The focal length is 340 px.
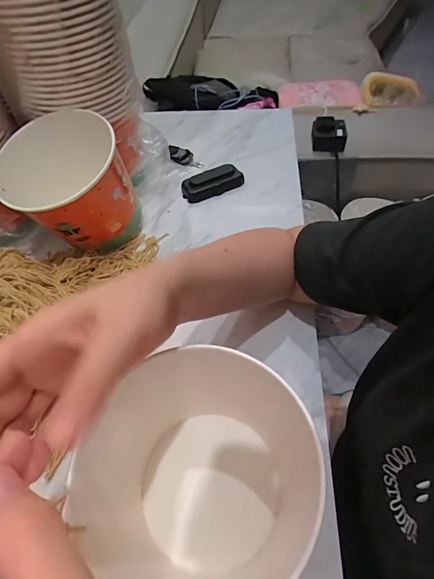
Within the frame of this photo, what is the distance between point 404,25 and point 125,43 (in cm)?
201.2

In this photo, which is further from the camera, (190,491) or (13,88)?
(13,88)

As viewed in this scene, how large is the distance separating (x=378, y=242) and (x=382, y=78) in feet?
3.468

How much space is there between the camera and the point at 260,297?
0.367 m

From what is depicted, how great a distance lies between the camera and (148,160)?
559 mm

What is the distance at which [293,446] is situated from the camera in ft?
1.080

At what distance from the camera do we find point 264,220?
1.809ft

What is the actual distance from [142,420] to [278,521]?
15.7cm

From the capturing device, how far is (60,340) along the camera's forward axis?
183 millimetres

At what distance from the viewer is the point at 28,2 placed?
372 mm

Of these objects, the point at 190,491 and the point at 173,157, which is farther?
the point at 173,157

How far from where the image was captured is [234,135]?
700 mm

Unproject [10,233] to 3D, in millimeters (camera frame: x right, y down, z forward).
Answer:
(-306, -83, 497)

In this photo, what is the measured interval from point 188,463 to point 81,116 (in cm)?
44.1

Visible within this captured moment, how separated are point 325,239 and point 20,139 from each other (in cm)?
43.0

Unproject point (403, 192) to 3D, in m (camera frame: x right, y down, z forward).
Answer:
(0.443, -0.231, 0.798)

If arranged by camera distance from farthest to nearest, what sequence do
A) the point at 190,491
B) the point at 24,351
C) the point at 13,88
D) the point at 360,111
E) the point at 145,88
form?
the point at 145,88, the point at 360,111, the point at 13,88, the point at 190,491, the point at 24,351

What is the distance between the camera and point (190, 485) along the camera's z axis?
1.038 ft

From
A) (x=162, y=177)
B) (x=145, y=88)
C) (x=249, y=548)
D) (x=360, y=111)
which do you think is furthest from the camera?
(x=145, y=88)

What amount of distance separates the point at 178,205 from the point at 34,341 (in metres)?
0.437

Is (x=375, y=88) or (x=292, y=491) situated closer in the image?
(x=292, y=491)

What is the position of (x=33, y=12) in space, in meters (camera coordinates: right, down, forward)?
(-0.207, -0.312, 0.379)

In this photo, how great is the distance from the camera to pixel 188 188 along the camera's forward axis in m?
0.576
